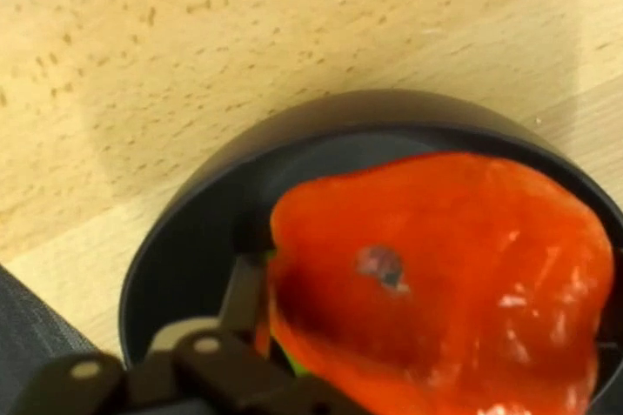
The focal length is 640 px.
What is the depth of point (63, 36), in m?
0.208
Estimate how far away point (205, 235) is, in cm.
22.7
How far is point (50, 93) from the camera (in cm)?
22.0
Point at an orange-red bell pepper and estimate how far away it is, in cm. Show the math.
Pixel: (444, 285)
Opposite edges: (266, 273), (601, 312)
Span in pixels = √((601 - 266)² + (312 - 273)²) = 337 px
Physical span ≈ 7.5 cm
Depth = focal length · physical span / span in pixels = 640 · 7.5 / 337 = 14.2 cm
